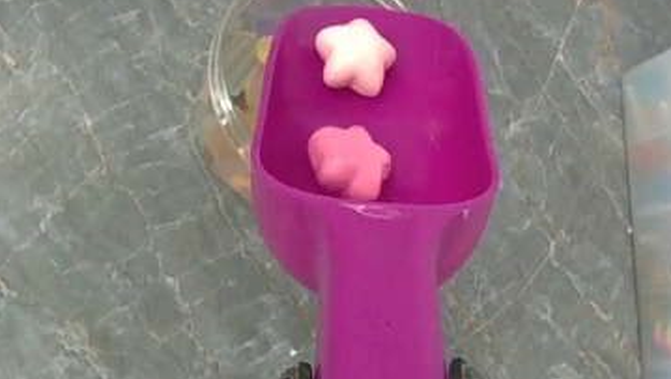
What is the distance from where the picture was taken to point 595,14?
0.397m

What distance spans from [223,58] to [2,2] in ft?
0.270

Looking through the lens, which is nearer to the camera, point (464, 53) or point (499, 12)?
point (464, 53)

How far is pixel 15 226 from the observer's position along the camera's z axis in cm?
30.6

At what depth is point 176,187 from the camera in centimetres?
32.5

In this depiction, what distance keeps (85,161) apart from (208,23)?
0.247ft

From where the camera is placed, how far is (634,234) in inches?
14.95

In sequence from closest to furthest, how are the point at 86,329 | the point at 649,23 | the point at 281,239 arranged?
1. the point at 281,239
2. the point at 86,329
3. the point at 649,23

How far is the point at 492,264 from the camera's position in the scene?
0.358m

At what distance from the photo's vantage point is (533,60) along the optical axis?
1.254 feet

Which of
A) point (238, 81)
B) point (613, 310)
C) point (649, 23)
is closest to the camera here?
point (238, 81)

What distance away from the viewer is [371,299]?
0.145 m

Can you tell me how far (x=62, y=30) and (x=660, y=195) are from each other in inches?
10.25

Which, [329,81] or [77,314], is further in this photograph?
[77,314]

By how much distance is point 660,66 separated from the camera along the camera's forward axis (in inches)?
14.41

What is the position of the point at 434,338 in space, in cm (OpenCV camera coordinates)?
(1.7, 2.6, 13.8)

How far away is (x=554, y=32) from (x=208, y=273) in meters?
0.199

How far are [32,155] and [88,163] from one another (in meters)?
0.020

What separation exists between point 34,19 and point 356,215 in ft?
0.683

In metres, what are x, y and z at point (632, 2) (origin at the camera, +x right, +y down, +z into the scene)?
(0.148, -0.092, 0.405)

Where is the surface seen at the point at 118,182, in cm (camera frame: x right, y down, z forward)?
(-8.2, -0.2, 31.9)

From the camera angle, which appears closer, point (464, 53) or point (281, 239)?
point (281, 239)

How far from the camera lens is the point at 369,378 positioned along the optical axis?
0.129 metres
